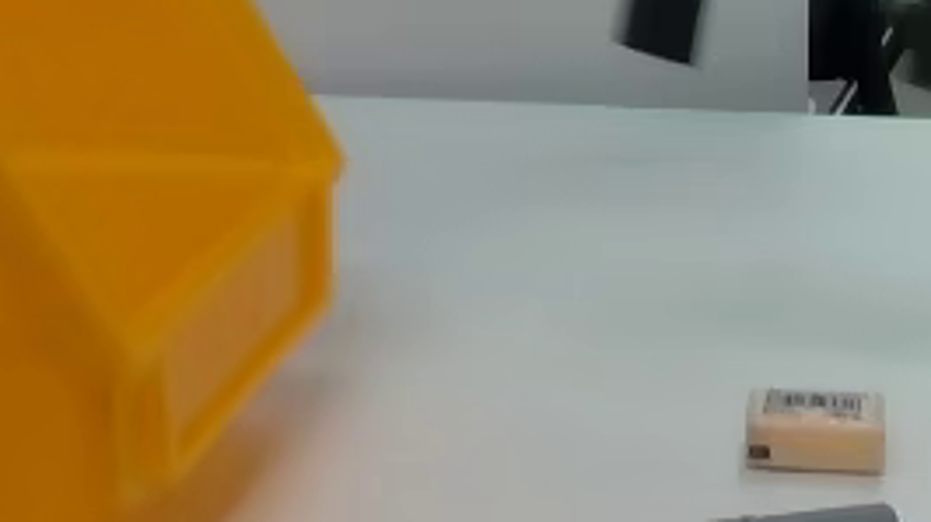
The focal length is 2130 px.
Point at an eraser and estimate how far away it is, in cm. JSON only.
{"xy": [796, 429], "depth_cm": 48.5}
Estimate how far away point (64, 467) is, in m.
0.408
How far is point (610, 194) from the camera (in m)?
0.697
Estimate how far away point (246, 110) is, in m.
0.523
